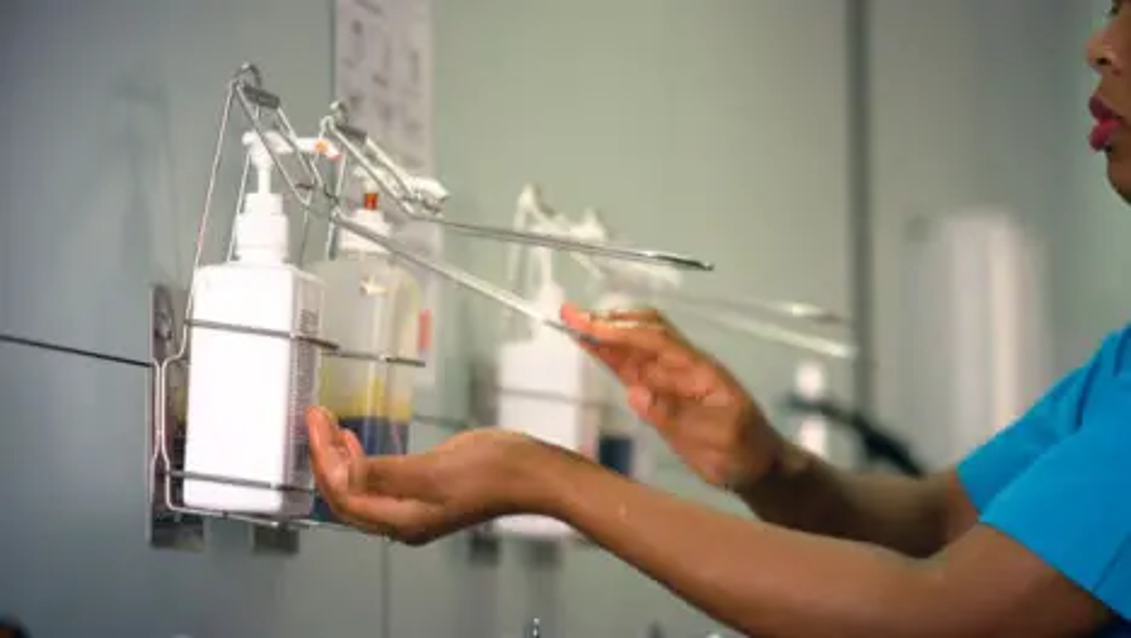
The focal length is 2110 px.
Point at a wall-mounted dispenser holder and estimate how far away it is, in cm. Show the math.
Location: (303, 337)
Edge pixels: (153, 544), (399, 167)
Apparent size = √((399 − 153)² + (544 − 167)²) = 450 px
Real size ≈ 27.4 cm
Depth = focal length × real size ÷ apparent size = 2110 × 27.4 ÷ 450 = 128.5 cm
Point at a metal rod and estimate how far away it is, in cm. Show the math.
Location: (479, 230)
Edge pixels: (325, 129), (711, 269)
Apparent size = √((711 − 325)² + (269 − 129)²) = 411 px
Real size ≈ 27.2 cm
Depth = focal length × real size ÷ apparent size = 2110 × 27.2 ÷ 411 = 139.6 cm
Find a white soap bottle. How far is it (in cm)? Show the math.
Location: (252, 366)
Edge pixels: (247, 511), (271, 134)
Apparent size = √((271 − 247)² + (511 − 134)²) = 378 px
Real size ≈ 21.8 cm
Depth = focal length × real size ÷ apparent size = 2110 × 21.8 ÷ 378 = 121.7 cm
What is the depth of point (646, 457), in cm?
176.7
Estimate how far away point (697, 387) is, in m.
1.406
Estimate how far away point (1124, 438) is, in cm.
120.2
